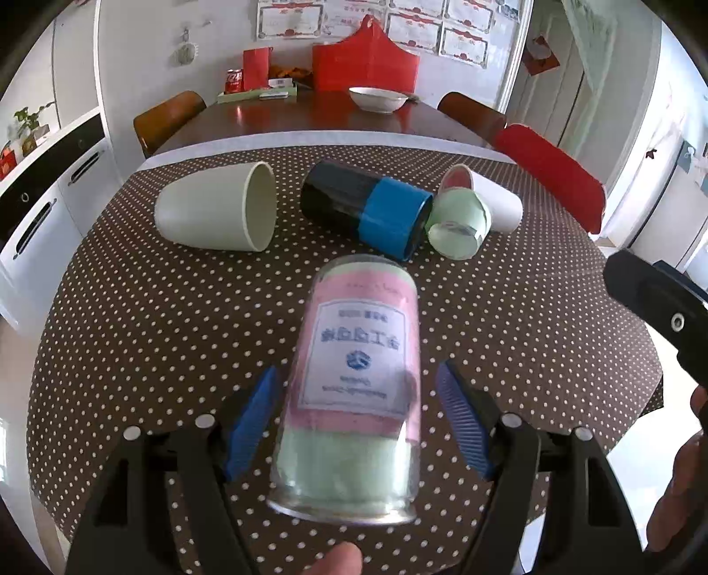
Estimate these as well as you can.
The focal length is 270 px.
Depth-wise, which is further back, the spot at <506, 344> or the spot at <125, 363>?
The spot at <506, 344> is farther.
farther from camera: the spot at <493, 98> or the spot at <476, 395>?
The spot at <493, 98> is deeper.
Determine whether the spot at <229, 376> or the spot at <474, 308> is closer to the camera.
The spot at <229, 376> is closer.
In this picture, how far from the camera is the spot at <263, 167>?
Depth: 0.216m.
